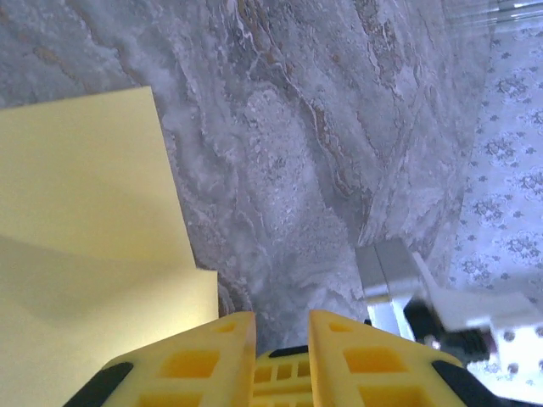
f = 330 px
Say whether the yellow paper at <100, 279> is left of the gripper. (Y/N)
Y.
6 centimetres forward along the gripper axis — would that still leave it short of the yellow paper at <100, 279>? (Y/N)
N.
